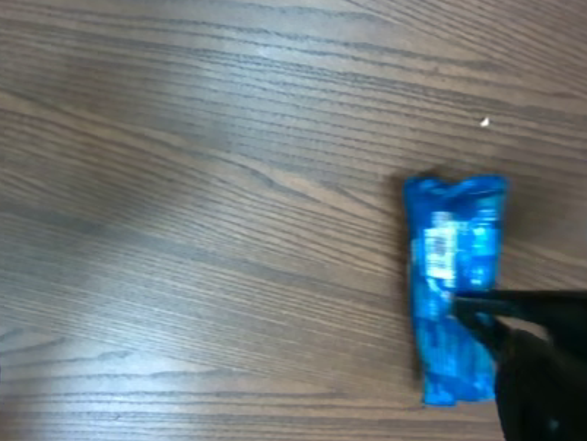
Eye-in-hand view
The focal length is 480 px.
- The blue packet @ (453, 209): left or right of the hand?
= right
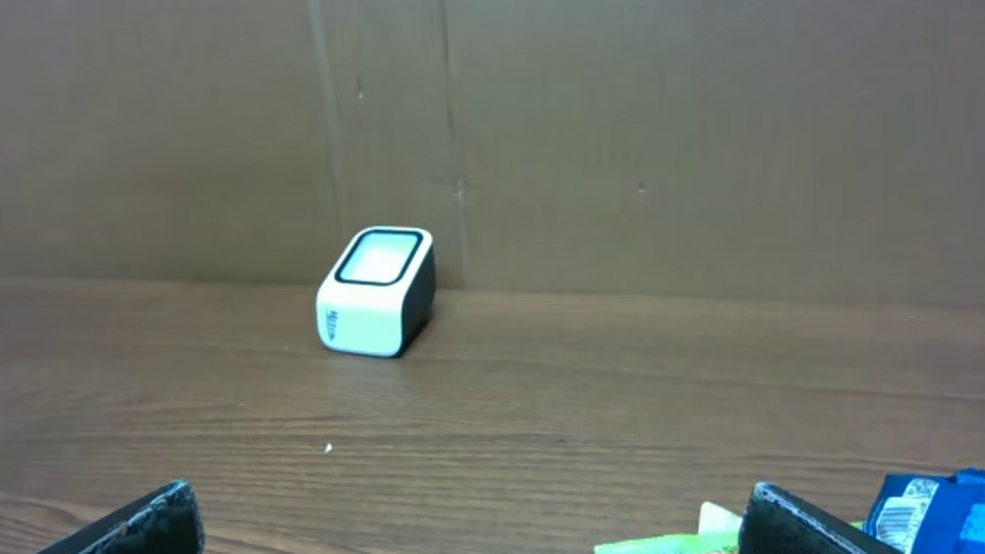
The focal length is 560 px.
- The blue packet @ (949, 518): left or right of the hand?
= right
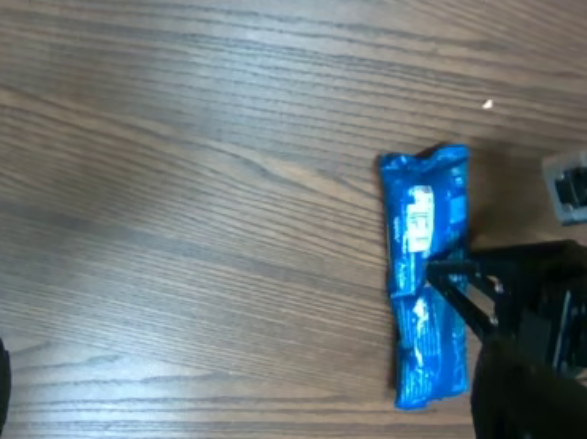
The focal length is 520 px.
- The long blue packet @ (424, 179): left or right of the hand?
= right
